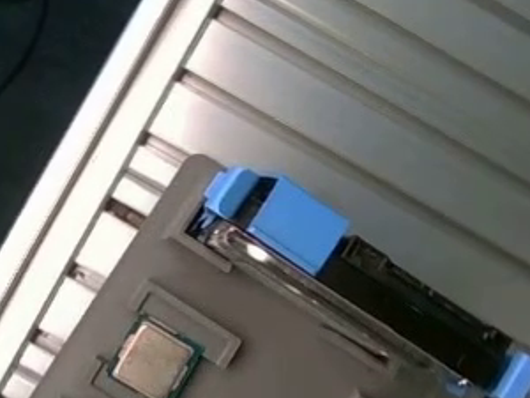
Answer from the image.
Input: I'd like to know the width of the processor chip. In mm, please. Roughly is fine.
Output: 35
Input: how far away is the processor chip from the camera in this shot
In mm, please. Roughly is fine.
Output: 352
